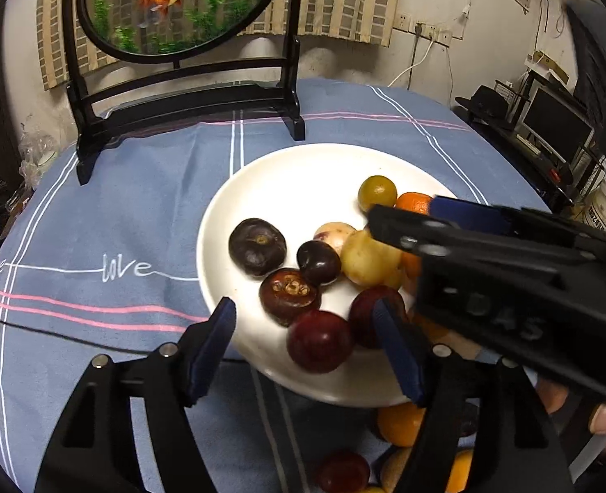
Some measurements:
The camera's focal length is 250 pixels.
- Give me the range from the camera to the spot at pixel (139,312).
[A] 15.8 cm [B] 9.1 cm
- [A]
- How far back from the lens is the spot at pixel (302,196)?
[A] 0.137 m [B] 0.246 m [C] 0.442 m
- [B]
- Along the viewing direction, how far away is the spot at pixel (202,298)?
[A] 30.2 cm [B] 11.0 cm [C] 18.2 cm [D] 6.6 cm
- [C]
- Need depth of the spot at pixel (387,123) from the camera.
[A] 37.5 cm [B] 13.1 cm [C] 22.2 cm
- [A]
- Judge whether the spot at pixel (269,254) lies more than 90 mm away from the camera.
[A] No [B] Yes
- [B]
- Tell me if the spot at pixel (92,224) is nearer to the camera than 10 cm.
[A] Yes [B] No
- [B]
